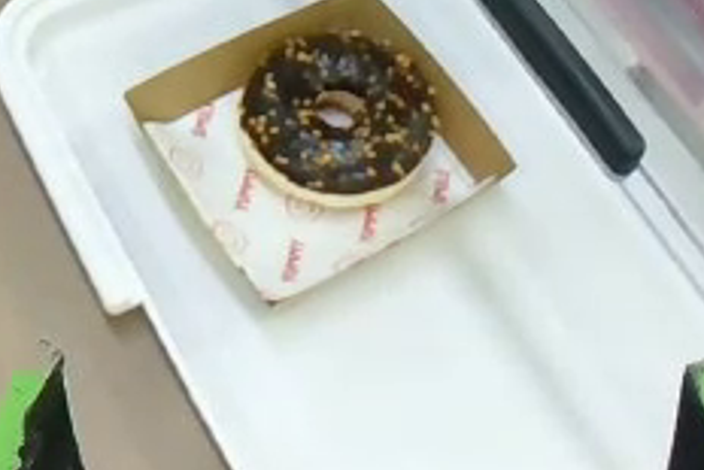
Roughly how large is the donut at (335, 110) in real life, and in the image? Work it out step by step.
True size ~ 9.0 cm
Edge pixels: (253, 76), (422, 160)
Apparent size = sqrt((422 - 253)**2 + (160 - 76)**2) = 189 px
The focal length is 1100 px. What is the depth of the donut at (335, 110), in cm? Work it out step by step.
Distance = focal length * true size / apparent size = 1100 * 9.0 / 189 = 52.4 cm
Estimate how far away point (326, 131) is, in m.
0.52
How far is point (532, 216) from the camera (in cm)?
53.3
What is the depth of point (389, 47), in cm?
55.1
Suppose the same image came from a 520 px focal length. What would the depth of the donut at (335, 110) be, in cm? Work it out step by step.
Distance = focal length * true size / apparent size = 520 * 9.0 / 189 = 24.8 cm
